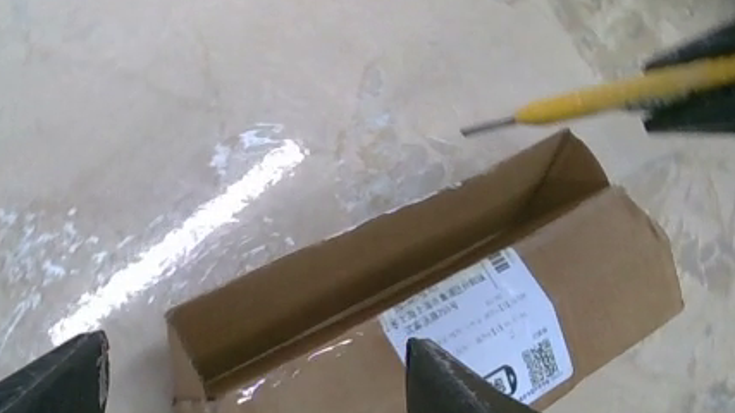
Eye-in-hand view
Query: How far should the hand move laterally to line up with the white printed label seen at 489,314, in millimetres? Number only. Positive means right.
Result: +91
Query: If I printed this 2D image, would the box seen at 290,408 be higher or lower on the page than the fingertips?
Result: Lower
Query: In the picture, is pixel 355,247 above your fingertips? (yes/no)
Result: Yes
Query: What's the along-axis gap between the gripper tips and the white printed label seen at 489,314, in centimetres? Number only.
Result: 8.2
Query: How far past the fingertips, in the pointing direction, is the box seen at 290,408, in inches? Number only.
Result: 1.4
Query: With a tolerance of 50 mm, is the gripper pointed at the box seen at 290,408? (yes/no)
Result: No
